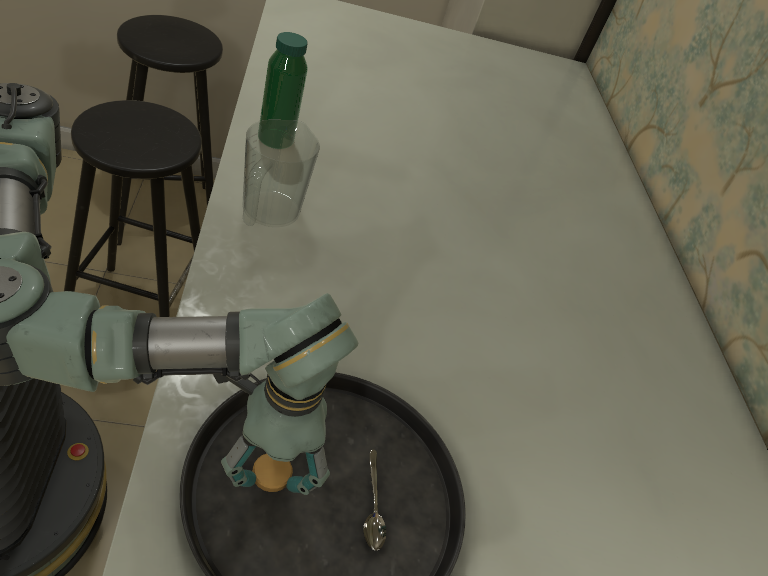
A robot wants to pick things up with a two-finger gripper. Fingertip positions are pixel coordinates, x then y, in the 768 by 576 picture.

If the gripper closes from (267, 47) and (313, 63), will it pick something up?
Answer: Yes

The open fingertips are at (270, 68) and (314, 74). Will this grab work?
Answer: No

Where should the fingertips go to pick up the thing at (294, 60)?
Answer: [[269, 52], [310, 61]]

